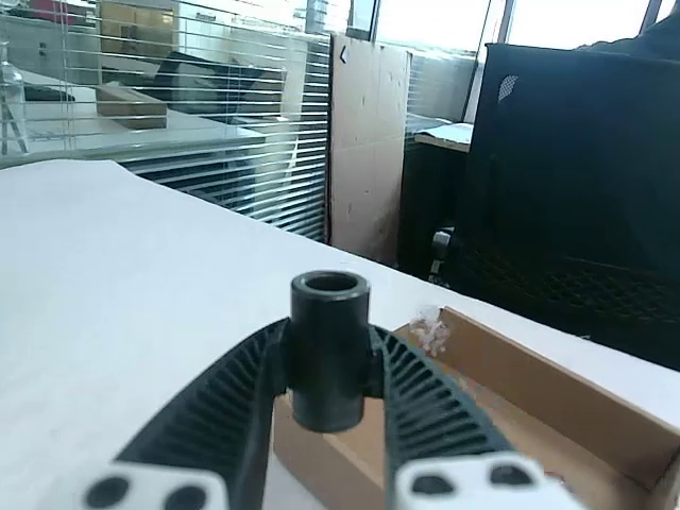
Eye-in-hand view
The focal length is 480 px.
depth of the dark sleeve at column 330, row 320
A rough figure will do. Estimated at 0.11 m.
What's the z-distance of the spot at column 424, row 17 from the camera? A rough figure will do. I'd say 1.47 m.
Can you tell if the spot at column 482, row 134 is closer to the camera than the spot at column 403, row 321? nope
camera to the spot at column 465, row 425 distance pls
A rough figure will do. Close to 0.09 m.
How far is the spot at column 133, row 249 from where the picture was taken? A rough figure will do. Roughly 0.45 m from the viewpoint.
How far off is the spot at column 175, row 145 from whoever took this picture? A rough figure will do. Looks like 0.89 m.
